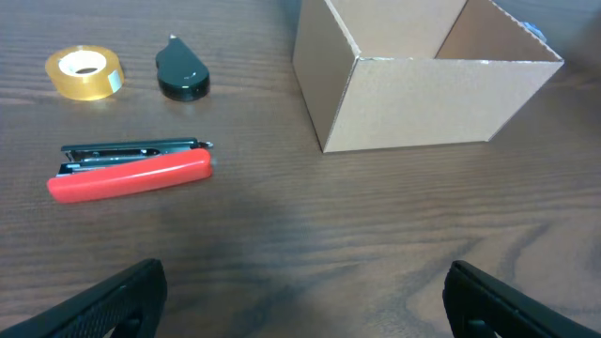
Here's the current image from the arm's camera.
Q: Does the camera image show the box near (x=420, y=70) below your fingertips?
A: no
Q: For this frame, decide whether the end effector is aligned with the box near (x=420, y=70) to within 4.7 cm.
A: no
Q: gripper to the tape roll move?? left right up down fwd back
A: left by 19.3 cm; up by 3.3 cm; forward by 20.8 cm
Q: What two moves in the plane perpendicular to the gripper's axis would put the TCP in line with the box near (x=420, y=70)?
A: right by 8.3 cm; up by 4.1 cm
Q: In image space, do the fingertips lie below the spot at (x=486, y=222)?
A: yes
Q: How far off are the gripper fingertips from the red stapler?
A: 17.5 cm
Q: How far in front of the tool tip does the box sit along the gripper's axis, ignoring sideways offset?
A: 15.2 cm
